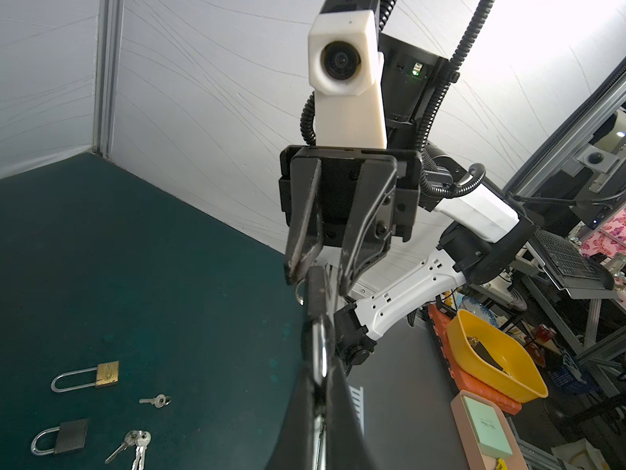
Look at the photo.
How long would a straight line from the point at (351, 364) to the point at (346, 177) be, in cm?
It comes to 43.2 cm.
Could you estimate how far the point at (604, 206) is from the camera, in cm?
I'd estimate 45.8 cm.
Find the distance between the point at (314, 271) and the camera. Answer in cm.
The point at (314, 271) sits about 12.1 cm away.
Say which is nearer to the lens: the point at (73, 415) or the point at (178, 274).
The point at (73, 415) is closer.
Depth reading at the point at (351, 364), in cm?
Depth: 52.2 cm.
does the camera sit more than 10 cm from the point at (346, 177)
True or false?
true
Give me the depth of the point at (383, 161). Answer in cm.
17.5 cm from the camera.
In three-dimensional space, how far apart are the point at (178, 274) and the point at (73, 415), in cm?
About 26.5 cm apart.
